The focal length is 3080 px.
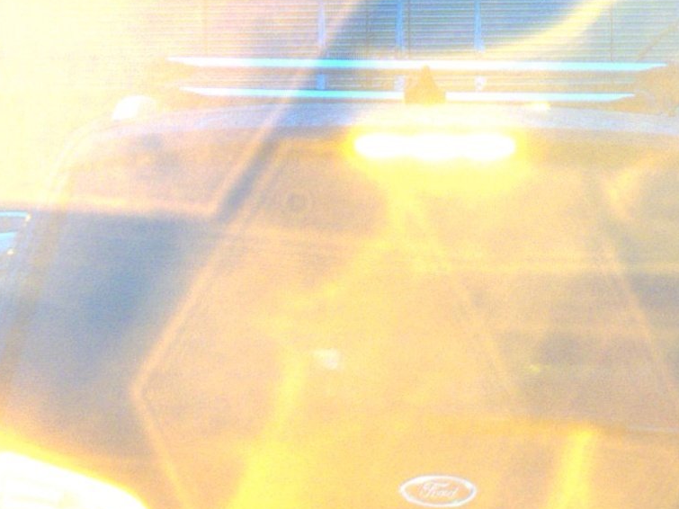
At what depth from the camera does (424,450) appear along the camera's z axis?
4.73m

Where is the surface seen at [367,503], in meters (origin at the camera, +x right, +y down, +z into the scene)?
(0.04, 0.38, 4.71)

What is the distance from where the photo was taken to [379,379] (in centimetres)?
470

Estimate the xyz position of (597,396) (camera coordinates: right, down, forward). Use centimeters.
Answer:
(40, 22, 471)

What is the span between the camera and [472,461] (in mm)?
4718

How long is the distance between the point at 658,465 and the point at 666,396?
0.11 m

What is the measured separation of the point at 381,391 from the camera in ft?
15.4

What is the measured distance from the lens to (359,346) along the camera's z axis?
15.5ft

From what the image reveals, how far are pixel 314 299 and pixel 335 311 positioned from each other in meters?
0.06

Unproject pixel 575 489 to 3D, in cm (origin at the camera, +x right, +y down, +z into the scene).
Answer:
(36, 36, 471)

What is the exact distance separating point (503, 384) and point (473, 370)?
54mm

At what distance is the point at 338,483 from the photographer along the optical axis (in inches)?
187

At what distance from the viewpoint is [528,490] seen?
15.5ft

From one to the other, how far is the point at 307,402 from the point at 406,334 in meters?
0.18

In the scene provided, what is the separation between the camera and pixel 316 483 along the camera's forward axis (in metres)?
4.76

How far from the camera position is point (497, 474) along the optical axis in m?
4.72

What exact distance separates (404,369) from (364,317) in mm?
109

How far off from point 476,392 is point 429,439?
0.34 feet
